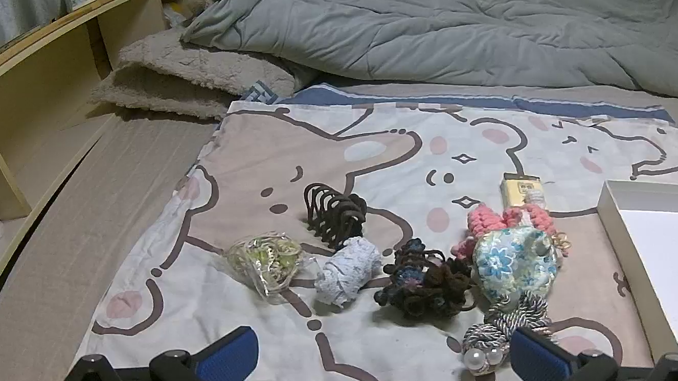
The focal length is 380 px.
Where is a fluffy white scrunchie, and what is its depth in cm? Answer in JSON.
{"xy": [340, 280], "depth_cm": 36.3}
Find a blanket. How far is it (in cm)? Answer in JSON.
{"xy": [352, 370], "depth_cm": 33.2}
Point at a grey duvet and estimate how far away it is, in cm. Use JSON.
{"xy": [346, 15], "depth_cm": 74.8}
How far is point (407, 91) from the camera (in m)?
0.78
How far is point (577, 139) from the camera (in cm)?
60.5
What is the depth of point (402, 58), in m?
0.77
